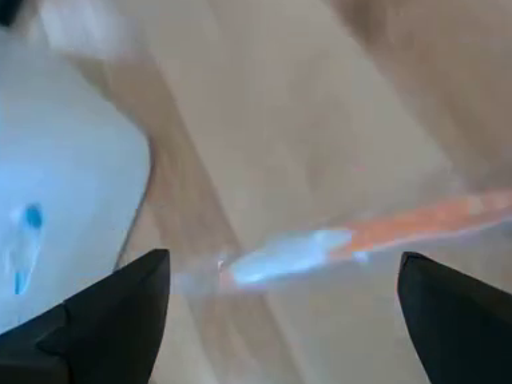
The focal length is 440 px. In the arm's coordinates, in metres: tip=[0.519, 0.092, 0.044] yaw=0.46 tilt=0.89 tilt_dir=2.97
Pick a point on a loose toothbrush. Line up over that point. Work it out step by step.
Loose toothbrush: at (420, 225)
Where the gripper would land: (381, 262)
Gap right in the image ≈ 0.013 m
Gap up in the image ≈ 0.011 m
Image right, in the arm's axes = (cos(yaw), sin(yaw)) = (cos(0.46), sin(0.46)) = (0.896, 0.444)
Image up, in the arm's axes = (-sin(yaw), cos(yaw)) = (-0.444, 0.896)
Move = gap right × image right + gap up × image up = 0.013 × (0.896, 0.444) + 0.011 × (-0.444, 0.896) = (0.007, 0.016) m
Target = tip + move = (0.519, 0.092) + (0.007, 0.016) = (0.526, 0.108) m
Length of the move = √(0.007² + 0.016²) = 0.017 m
Lined up before moving (within 0.02 m)? 0.017 < 0.02, so yes
